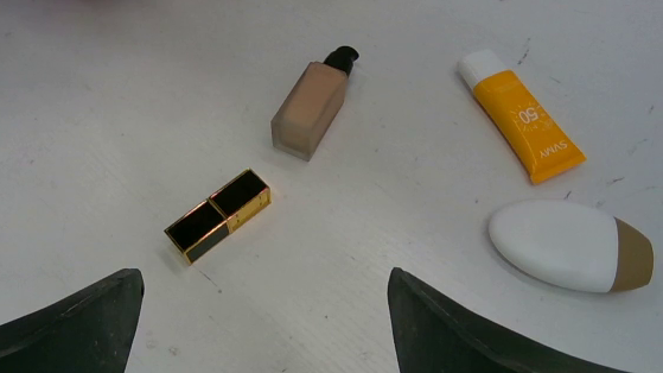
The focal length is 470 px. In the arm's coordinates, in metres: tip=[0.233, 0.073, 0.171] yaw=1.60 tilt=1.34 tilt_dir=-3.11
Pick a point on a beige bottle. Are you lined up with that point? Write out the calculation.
Beige bottle: at (300, 122)
Spot straight below the gripper: (276, 368)
Offset right in the image ~ 0.016 m
Offset up in the image ~ 0.165 m
Image right, in the arm's axes = (cos(yaw), sin(yaw)) = (cos(1.60), sin(1.60)) = (-0.029, 1.000)
Image up, in the arm's axes = (-sin(yaw), cos(yaw)) = (-1.000, -0.029)
Move = offset right * image right + offset up * image up = 0.016 * (-0.029, 1.000) + 0.165 * (-1.000, -0.029) = (-0.165, 0.011) m
New position = tip + move = (0.233, 0.073) + (-0.165, 0.011) = (0.068, 0.084) m
Length of the move = sqrt((-0.165)**2 + 0.011**2) = 0.165 m
Lined up (within 0.02 m)? 0.165 >= 0.02, so no
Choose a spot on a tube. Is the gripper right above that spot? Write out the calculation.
Tube: at (542, 146)
Spot straight below the gripper: (276, 368)
Offset right in the image ~ 0.193 m
Offset up in the image ~ 0.153 m
Image right, in the arm's axes = (cos(yaw), sin(yaw)) = (cos(1.60), sin(1.60)) = (-0.029, 1.000)
Image up, in the arm's axes = (-sin(yaw), cos(yaw)) = (-1.000, -0.029)
Move = offset right * image right + offset up * image up = 0.193 * (-0.029, 1.000) + 0.153 * (-1.000, -0.029) = (-0.159, 0.189) m
New position = tip + move = (0.233, 0.073) + (-0.159, 0.189) = (0.074, 0.262) m
Length of the move = sqrt((-0.159)**2 + 0.189**2) = 0.247 m
Lined up (within 0.02 m)? 0.247 >= 0.02, so no
